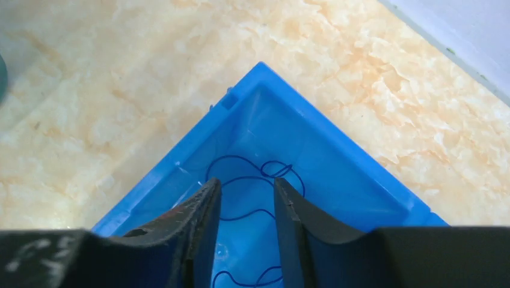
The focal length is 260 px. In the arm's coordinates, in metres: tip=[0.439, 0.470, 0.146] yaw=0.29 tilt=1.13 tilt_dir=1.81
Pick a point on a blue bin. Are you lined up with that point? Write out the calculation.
Blue bin: at (263, 126)
Spot straight below the gripper: (235, 195)
Error right in the image ≈ 0.020 m
Error up in the image ≈ 0.057 m
Image right, in the arm's axes = (cos(yaw), sin(yaw)) = (cos(0.29), sin(0.29)) = (0.958, 0.286)
Image up, in the arm's axes = (-sin(yaw), cos(yaw)) = (-0.286, 0.958)
Move = error right × image right + error up × image up = 0.020 × (0.958, 0.286) + 0.057 × (-0.286, 0.958) = (0.003, 0.060) m
Goal = tip + move = (0.439, 0.470) + (0.003, 0.060) = (0.442, 0.530) m
Length of the move = √(0.003² + 0.060²) = 0.060 m
Lined up (within 0.02 m)? 0.060 ≥ 0.02, so no
